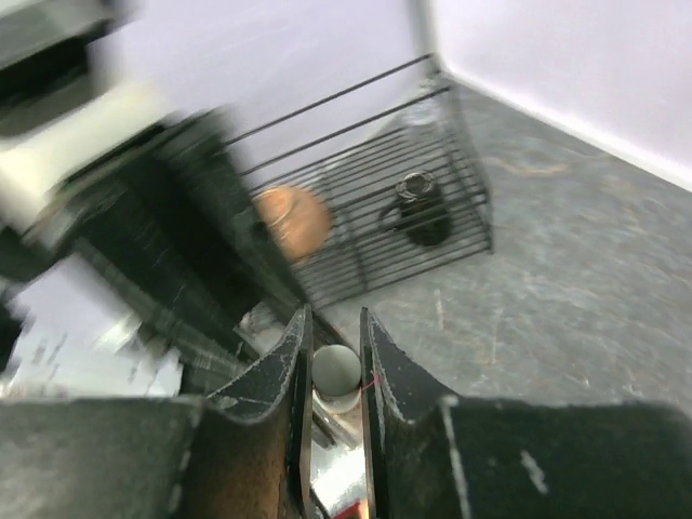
Question: What distance is the grey round-topped cap @ (x=335, y=362) from the robot's fingertips? (Unit: cm) Digits only.
Answer: 2.3

